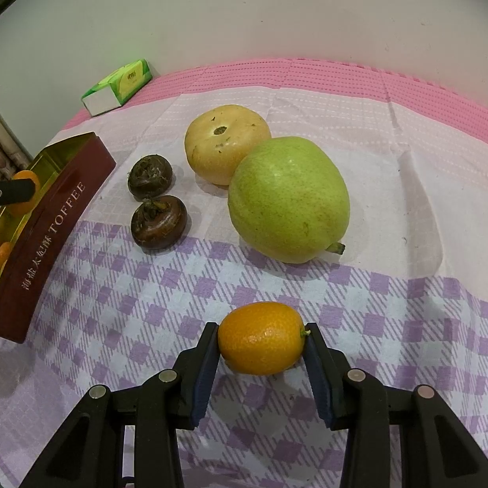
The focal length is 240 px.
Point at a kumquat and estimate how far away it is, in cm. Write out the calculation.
Position in the image: (261, 338)
Opposite edges: (217, 338), (305, 338)
Size in the image = 305 - 217 = 88 px
Real size ~ 4.0 cm
Depth = focal length * real size / size in the image = 240 * 4.0 / 88 = 10.9 cm
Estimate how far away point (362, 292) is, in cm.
13.3
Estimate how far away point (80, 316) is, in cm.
14.8
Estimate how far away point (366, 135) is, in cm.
19.2
